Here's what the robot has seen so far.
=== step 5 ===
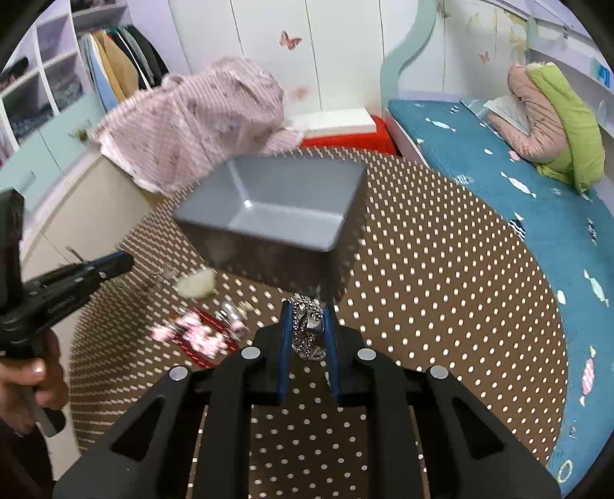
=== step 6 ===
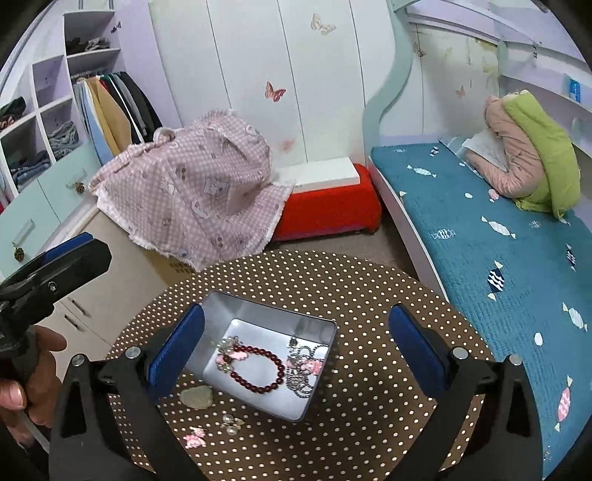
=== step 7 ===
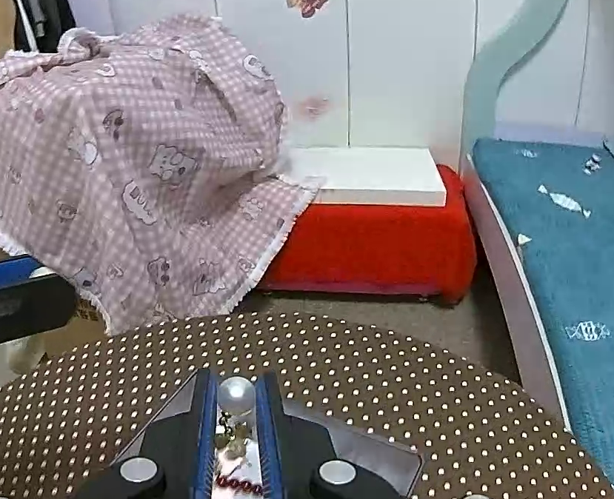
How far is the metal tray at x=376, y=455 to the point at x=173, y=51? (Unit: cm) About 98.8 centimetres.
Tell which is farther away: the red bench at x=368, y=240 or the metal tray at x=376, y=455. The red bench.
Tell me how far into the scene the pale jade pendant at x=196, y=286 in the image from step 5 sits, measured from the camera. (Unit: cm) About 20.2 centimetres.
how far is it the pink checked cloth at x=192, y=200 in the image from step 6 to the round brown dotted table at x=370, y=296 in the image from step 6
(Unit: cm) About 69.4 centimetres.
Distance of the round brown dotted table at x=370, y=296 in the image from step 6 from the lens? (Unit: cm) About 27.0 centimetres.
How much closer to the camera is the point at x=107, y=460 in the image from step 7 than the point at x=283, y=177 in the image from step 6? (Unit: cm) 102.9 centimetres.
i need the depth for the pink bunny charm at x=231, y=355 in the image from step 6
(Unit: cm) About 23.4 centimetres.
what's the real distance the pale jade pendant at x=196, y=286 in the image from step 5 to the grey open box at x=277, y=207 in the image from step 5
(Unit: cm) About 12.0 centimetres.
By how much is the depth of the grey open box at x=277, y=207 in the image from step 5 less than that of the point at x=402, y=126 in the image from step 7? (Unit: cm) 117.5 centimetres.
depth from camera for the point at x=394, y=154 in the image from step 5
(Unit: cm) About 113.6 centimetres.
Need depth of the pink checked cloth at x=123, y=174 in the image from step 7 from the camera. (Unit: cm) About 76.8 centimetres.
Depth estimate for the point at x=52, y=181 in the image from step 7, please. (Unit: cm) About 75.8 centimetres.
